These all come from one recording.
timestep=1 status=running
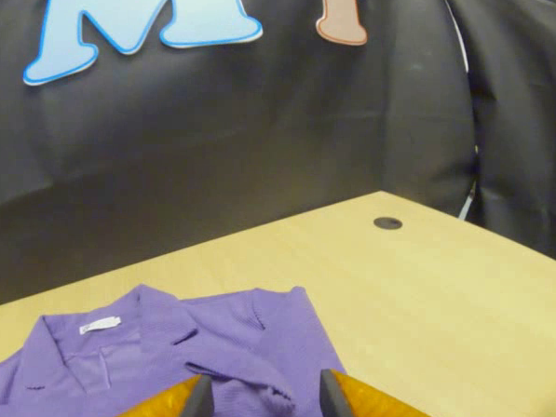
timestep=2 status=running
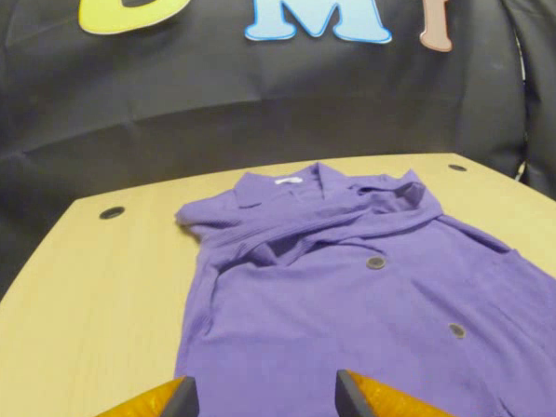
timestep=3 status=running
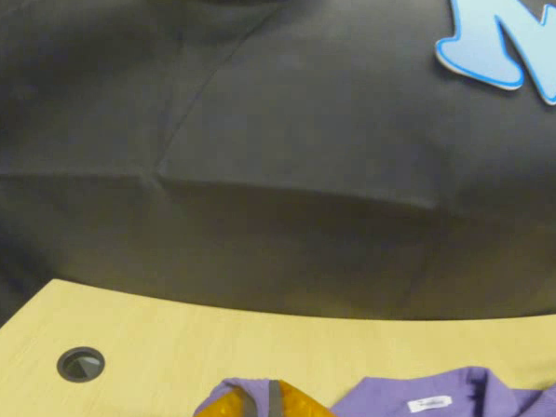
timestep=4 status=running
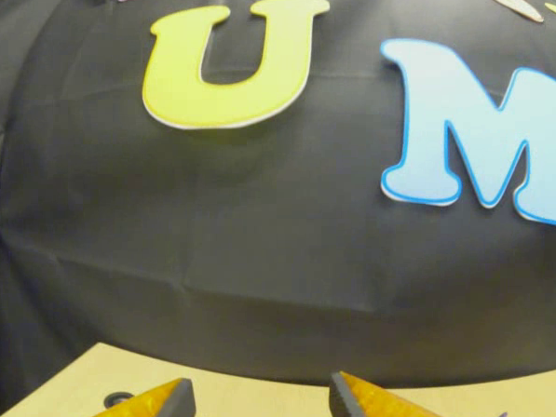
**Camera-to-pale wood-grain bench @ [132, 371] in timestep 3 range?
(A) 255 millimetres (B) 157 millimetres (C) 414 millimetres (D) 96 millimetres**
A

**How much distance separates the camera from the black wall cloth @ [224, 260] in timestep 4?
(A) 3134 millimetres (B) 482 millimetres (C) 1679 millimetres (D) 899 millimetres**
B

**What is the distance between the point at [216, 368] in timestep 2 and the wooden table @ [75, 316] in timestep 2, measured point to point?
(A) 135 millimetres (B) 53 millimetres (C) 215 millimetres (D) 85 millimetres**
C

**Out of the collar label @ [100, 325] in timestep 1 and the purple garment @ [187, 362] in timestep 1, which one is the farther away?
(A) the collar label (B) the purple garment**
A

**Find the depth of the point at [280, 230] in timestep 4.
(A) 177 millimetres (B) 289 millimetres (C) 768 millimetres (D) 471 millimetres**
D

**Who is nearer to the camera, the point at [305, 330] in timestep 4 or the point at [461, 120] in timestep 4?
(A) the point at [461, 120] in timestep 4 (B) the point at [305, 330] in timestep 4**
A

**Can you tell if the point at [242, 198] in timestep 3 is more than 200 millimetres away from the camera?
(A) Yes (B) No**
A

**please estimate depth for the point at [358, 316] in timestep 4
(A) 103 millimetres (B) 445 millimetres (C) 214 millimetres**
B

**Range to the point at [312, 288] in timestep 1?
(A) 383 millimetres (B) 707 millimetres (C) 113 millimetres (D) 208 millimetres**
A

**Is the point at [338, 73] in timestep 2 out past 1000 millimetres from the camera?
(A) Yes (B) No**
B

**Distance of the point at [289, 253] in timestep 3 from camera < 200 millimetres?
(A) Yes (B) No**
B

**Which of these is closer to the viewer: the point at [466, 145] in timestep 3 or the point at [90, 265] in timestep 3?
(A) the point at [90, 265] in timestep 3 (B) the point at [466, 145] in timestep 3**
B

